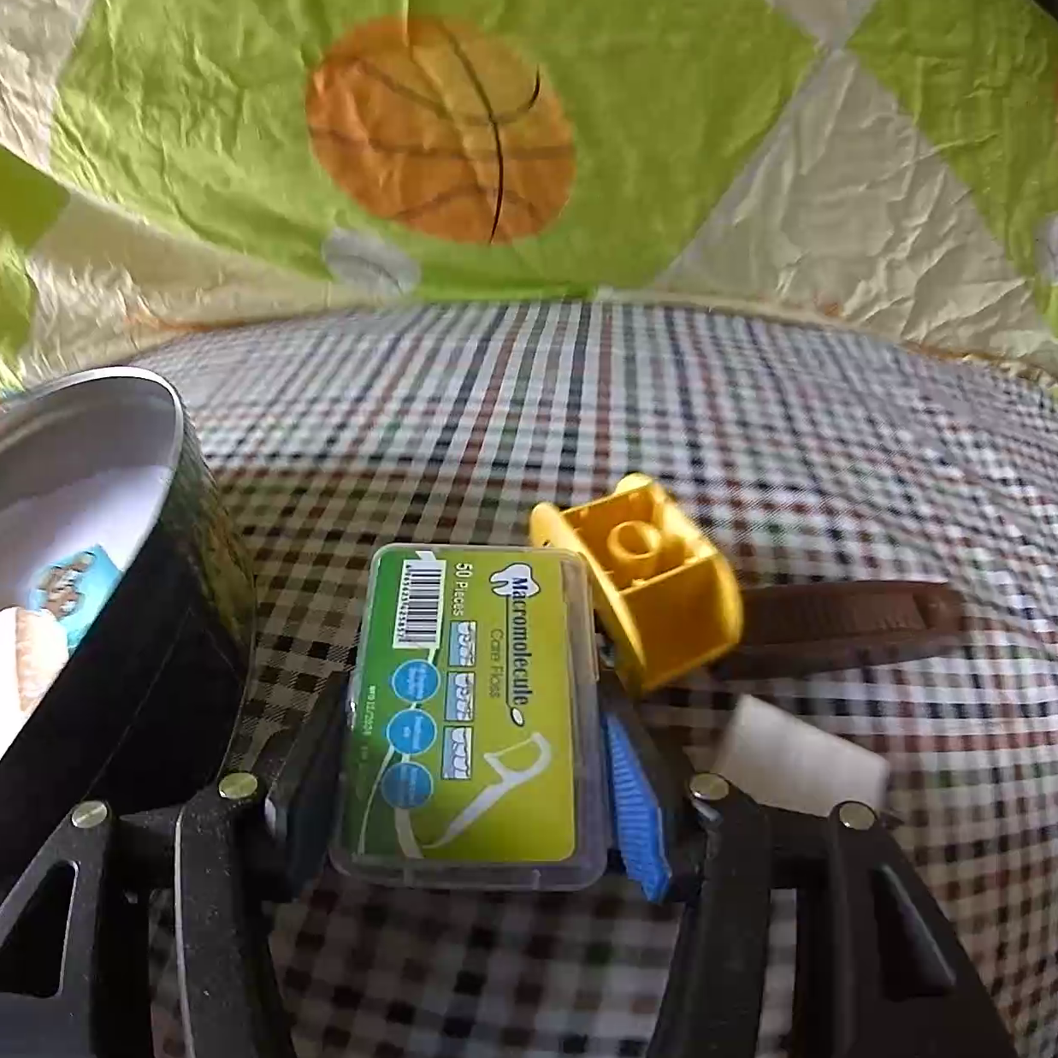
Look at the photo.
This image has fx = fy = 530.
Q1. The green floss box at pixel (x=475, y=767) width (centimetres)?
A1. 5.0 centimetres

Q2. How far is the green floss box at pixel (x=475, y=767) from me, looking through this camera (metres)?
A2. 0.092 metres

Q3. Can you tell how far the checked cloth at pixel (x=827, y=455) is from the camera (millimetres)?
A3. 196 millimetres

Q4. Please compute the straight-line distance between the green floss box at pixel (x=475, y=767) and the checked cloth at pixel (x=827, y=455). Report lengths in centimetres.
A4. 20.9 centimetres

